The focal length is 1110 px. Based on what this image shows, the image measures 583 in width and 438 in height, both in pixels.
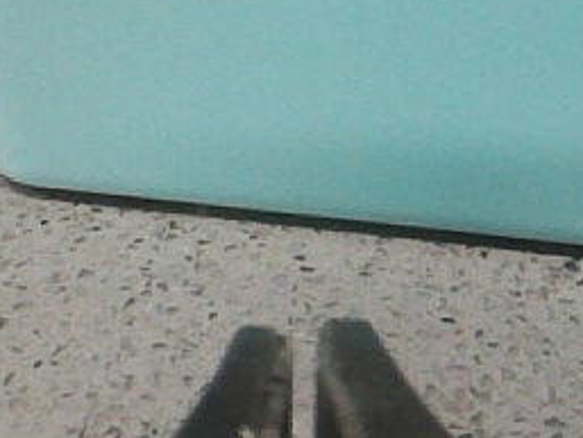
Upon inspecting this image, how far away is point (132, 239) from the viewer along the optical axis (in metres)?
0.208

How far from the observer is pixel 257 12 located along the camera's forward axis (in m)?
0.178

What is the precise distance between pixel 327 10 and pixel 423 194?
4.2cm

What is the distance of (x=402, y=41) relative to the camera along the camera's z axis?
0.586 feet

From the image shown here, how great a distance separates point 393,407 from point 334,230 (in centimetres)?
12.0

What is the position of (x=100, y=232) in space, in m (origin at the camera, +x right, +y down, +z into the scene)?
(-0.036, 0.002, 0.210)

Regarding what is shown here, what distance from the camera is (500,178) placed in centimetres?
19.6

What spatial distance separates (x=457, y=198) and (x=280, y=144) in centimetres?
3.3

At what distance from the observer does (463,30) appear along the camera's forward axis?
0.176m

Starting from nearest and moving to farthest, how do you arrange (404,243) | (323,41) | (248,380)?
(248,380) < (323,41) < (404,243)

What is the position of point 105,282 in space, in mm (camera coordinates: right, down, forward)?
(-33, 11, 199)

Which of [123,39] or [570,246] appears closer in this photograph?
[123,39]

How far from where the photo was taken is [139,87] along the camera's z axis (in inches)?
7.59

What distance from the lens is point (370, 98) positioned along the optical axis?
187 mm

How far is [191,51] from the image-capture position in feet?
0.608

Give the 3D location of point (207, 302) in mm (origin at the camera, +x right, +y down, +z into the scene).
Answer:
(-15, 15, 196)

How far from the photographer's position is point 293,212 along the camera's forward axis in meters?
0.208

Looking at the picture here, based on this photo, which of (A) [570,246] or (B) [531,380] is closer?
(B) [531,380]

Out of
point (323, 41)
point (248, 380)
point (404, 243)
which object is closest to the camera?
point (248, 380)

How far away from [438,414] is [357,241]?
0.042m

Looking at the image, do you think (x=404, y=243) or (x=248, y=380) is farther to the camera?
(x=404, y=243)

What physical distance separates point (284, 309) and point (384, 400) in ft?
0.335
